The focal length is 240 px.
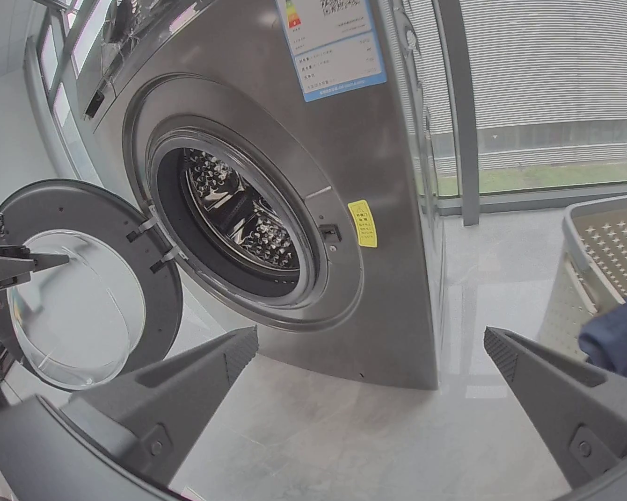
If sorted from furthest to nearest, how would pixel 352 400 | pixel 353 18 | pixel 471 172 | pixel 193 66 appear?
pixel 471 172 > pixel 352 400 > pixel 193 66 > pixel 353 18

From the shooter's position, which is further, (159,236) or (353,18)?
(159,236)

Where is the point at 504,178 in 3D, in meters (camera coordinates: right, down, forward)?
(0.780, -0.276, 0.769)

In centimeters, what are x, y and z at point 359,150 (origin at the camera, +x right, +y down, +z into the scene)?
(3.5, -8.0, 18.0)

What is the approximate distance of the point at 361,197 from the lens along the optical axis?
0.689ft

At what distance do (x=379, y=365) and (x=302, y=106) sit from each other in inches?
18.06

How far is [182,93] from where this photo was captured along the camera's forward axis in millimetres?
228

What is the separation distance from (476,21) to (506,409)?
1119 millimetres

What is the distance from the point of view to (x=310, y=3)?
0.12m

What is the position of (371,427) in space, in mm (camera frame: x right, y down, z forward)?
(109, 402, 480)

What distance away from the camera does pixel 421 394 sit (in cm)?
48.8

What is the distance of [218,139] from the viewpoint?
0.821ft

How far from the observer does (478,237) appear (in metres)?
0.76

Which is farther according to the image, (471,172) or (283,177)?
(471,172)

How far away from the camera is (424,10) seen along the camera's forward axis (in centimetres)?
47.6

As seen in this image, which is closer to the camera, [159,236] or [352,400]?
[159,236]

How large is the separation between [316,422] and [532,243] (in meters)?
0.85

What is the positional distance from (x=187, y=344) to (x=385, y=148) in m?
1.01

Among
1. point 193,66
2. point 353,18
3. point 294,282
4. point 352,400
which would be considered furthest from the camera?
point 352,400

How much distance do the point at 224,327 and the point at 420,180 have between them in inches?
27.12

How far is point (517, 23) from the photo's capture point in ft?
1.27

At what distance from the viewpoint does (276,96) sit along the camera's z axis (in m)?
0.18

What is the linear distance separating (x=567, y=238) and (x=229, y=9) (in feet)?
1.70
